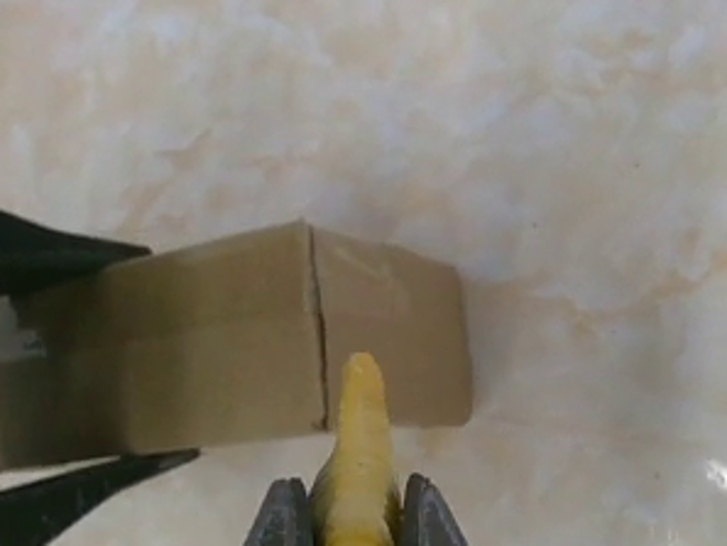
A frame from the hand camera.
**Question:** Let me know the depth of the spot at x=91, y=6. Round it.
**Answer:** Roughly 43 centimetres

**Question:** What's the distance to the spot at x=532, y=121 from the camera position? Round it.
**Answer:** Roughly 32 centimetres

**Question:** Work out whether the spot at x=507, y=182 or the spot at x=365, y=368 is the more distant one.
**Answer:** The spot at x=507, y=182

**Question:** i need the depth for the spot at x=37, y=456
Round it.
**Answer:** Roughly 27 centimetres

**Question:** How much distance separates the camera from the spot at x=40, y=432? Round it.
**Answer:** Roughly 27 centimetres

**Question:** Checking: how far is the spot at x=596, y=344 from my camera right now? Round it.
**Answer:** Roughly 29 centimetres

